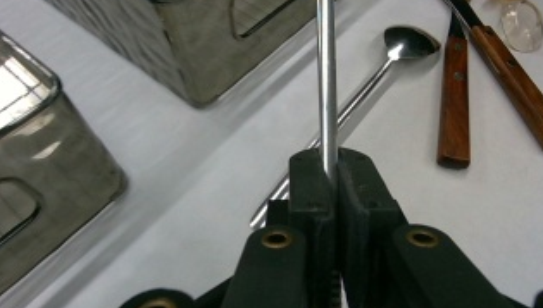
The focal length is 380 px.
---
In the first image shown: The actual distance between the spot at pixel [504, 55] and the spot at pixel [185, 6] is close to 19.2 cm.
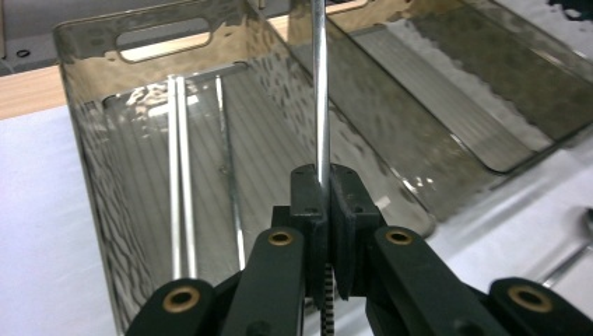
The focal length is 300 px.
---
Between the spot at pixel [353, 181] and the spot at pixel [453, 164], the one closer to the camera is the spot at pixel [353, 181].
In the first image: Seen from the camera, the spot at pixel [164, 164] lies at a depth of 21.0 cm.
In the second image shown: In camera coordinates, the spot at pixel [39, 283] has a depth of 19.2 cm.
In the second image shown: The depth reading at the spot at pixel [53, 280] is 19.4 cm.
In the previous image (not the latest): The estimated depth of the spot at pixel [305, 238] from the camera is 7.7 cm.
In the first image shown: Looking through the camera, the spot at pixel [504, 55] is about 22.4 cm away.
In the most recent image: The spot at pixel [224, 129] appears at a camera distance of 27.7 cm.
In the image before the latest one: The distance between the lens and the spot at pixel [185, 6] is 16.8 cm.
